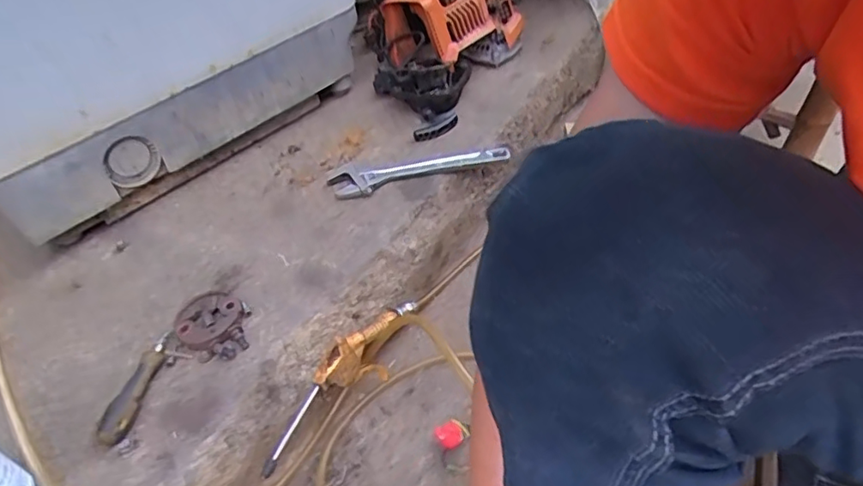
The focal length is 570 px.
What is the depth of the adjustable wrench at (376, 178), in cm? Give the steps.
Edges: (327, 184), (510, 159)
Actual span across the view ≈ 25.5 cm
Apparent span = sqrt((510 - 327)^2 + (184 - 159)^2) = 185 px
Distance = focal length * actual span / apparent span = 570 * 25.5 / 185 = 78.6 cm
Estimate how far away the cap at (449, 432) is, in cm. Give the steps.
Edges: (437, 442), (466, 425)
Actual span across the view ≈ 3.7 cm
Apparent span = sqrt((466 - 437)^2 + (442 - 425)^2) = 34 px
Distance = focal length * actual span / apparent span = 570 * 3.7 / 34 = 62.0 cm
